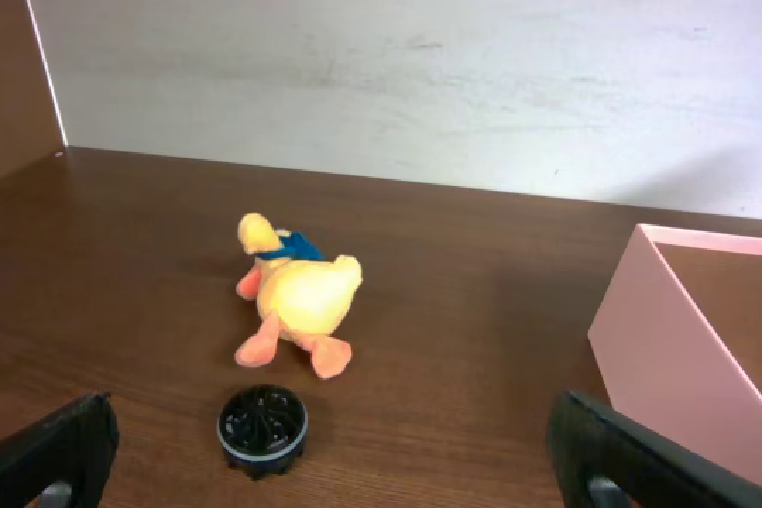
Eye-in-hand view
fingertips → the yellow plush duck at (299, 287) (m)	0.229
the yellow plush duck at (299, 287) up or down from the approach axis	down
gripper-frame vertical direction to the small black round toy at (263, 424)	down
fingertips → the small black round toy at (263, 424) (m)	0.180
